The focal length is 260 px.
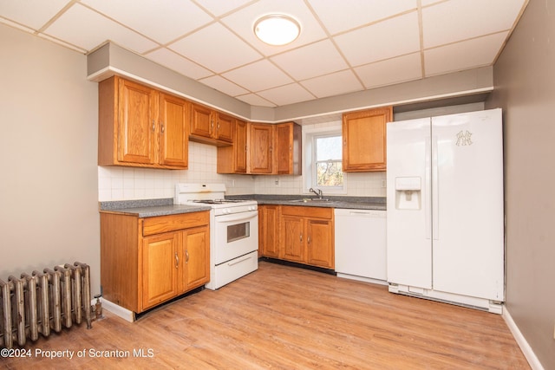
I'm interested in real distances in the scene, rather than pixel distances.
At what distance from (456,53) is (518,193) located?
131 centimetres

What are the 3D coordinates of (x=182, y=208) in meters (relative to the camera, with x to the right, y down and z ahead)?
(-0.95, 0.23, 2.59)

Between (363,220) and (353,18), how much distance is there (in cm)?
205

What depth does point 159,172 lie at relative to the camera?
9.84 ft

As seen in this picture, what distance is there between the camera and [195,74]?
2768mm

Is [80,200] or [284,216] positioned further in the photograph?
[284,216]

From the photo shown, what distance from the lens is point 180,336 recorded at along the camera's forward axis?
1.96 meters

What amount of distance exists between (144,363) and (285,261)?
2272mm

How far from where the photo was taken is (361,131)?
3316mm

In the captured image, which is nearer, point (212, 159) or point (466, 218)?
point (466, 218)

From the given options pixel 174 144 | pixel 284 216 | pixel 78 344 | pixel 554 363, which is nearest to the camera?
pixel 554 363

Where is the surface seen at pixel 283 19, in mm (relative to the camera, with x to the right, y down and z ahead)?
(40, -1176, 1846)

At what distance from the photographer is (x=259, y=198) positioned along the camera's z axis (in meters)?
4.50

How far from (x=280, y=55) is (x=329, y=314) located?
2.37 meters

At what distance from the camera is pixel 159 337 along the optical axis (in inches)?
76.7

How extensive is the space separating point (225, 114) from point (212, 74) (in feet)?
2.41

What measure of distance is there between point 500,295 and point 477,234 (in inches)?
20.9

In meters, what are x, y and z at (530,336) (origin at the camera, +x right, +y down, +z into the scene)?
(1.63, 0.98, 1.67)

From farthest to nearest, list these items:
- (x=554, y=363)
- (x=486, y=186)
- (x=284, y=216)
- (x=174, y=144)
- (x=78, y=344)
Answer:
1. (x=284, y=216)
2. (x=174, y=144)
3. (x=486, y=186)
4. (x=78, y=344)
5. (x=554, y=363)

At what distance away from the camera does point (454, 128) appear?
2424 mm

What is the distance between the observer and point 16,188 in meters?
1.96

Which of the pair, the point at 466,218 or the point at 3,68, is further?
the point at 466,218

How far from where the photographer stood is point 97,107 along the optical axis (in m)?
2.44
